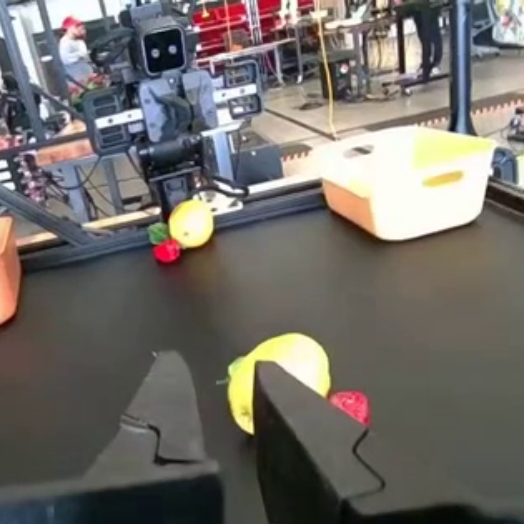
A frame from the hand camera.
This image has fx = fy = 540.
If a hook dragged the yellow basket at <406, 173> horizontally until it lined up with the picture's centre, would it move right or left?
left
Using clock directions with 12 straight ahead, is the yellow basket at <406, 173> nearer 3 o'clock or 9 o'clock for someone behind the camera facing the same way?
3 o'clock
